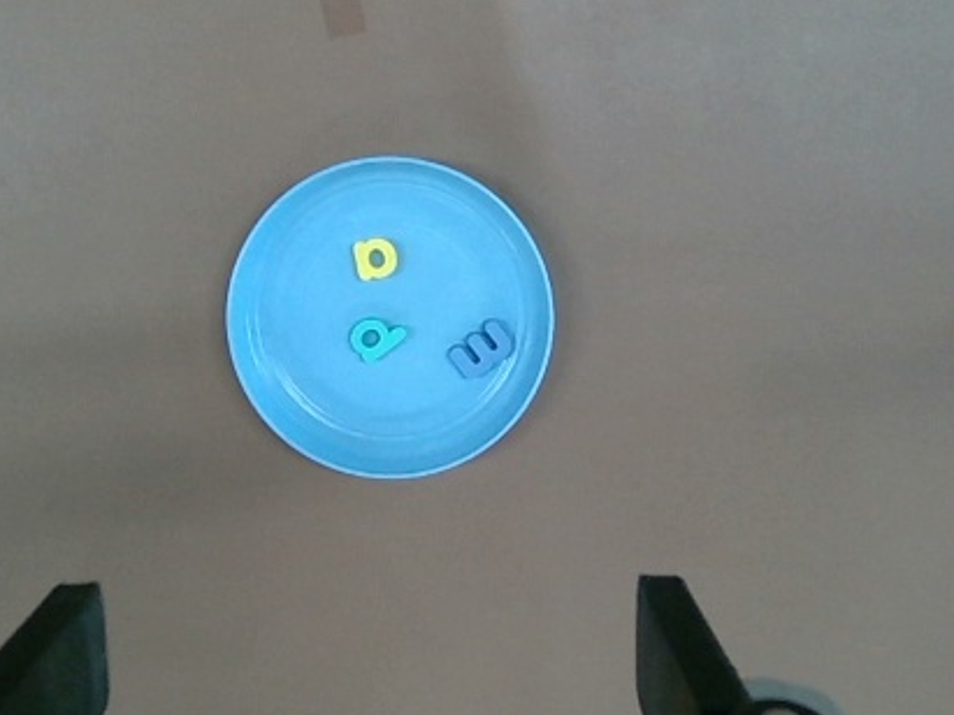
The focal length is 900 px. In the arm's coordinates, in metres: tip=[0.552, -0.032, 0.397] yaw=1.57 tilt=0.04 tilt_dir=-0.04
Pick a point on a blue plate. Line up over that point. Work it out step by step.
Blue plate: at (391, 298)
Spot straight below the gripper: (417, 272)
Error right in the picture ≈ -0.017 m
Error up in the picture ≈ -0.016 m
Picture right, in the arm's axes = (cos(yaw), sin(yaw)) = (cos(1.57), sin(1.57)) = (0.001, 1.000)
Picture up, in the arm's axes = (-sin(yaw), cos(yaw)) = (-1.000, 0.001)
Move = error right * picture right + error up * picture up = -0.017 * (0.001, 1.000) + (-0.016) * (-1.000, 0.001) = (0.016, -0.017) m
New position = tip + move = (0.552, -0.032) + (0.016, -0.017) = (0.568, -0.049) m
Distance to move = sqrt(0.016^2 + (-0.017)^2) = 0.023 m
Already lined up (within 0.02 m)? 0.023 >= 0.02, so no
